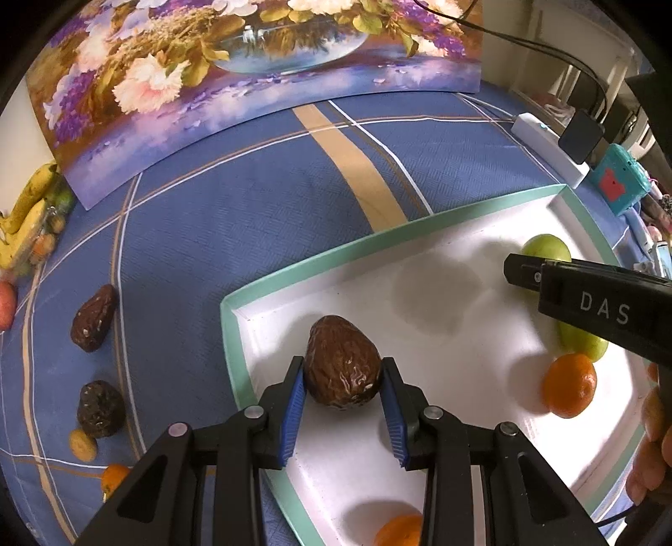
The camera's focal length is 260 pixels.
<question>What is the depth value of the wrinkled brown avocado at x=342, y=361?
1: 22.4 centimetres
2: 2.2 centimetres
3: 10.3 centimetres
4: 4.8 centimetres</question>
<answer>3</answer>
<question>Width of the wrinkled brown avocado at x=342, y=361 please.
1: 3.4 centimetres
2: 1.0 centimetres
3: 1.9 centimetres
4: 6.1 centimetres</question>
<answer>1</answer>
